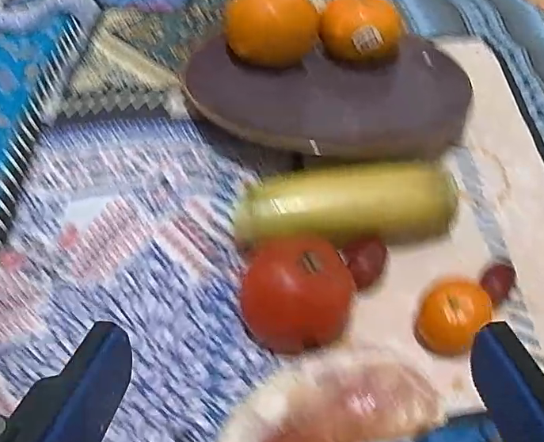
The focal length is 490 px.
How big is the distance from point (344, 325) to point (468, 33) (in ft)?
1.002

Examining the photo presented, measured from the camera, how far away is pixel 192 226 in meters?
0.256

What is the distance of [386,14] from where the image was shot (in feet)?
1.056

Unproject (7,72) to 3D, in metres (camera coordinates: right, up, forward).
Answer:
(-0.207, 0.112, 0.325)

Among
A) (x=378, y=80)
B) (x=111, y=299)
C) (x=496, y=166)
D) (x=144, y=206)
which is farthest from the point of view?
(x=378, y=80)

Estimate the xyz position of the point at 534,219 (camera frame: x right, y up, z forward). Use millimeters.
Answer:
(155, -1, 260)

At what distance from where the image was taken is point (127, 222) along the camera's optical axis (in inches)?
10.12

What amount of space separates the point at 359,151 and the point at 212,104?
9.3cm

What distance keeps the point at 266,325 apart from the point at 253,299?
1.2 centimetres

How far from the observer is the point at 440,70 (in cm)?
32.8

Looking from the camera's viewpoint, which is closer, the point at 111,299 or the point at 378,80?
the point at 111,299

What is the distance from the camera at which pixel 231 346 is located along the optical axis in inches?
8.50

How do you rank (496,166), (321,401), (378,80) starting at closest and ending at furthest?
(321,401) < (496,166) < (378,80)

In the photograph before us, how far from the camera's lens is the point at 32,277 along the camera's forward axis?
23.3cm

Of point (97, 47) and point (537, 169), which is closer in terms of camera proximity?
point (537, 169)

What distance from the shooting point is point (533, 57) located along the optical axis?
35.0 centimetres

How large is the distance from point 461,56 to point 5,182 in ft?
1.119

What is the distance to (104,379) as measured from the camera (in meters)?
0.095

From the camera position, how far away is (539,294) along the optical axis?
22.8 centimetres

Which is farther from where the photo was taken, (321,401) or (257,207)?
(257,207)

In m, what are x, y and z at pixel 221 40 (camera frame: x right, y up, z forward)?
(-0.039, 0.133, 0.344)

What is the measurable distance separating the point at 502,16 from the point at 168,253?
1.215ft

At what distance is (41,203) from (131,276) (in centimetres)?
8.0
